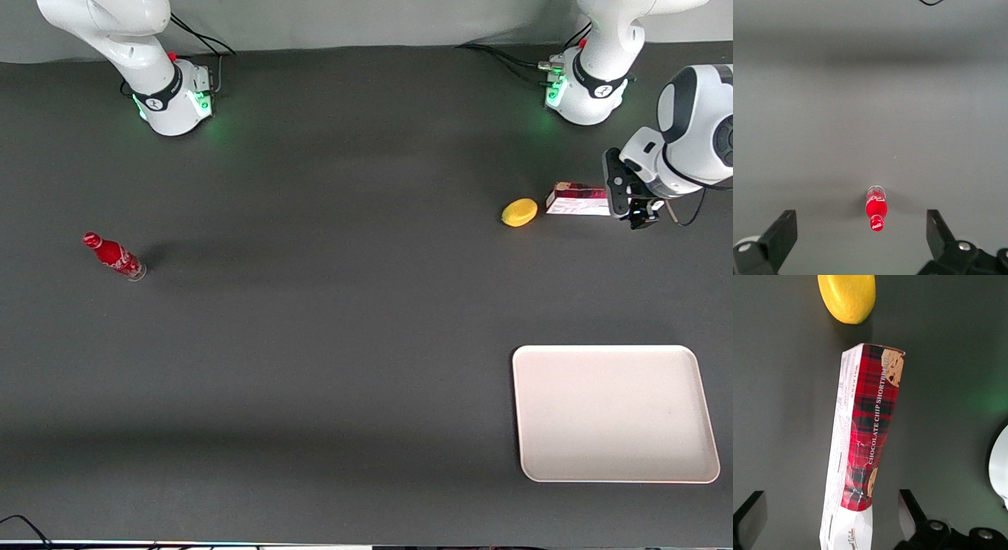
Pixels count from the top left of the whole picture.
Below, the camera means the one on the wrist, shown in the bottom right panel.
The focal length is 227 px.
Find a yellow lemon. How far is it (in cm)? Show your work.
Location: (847, 297)
Opposite edges: (823, 299), (875, 299)
Size in the image = 875 - 823 = 52 px
Physical size ≈ 5.3 cm
Distance from the camera = focal length * physical size / size in the image = 227 * 5.3 / 52 = 23.1 cm
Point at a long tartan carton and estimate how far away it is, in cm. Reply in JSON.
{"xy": [866, 444], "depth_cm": 18.8}
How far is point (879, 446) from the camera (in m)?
0.19
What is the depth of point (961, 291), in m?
0.30
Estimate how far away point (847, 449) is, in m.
0.20
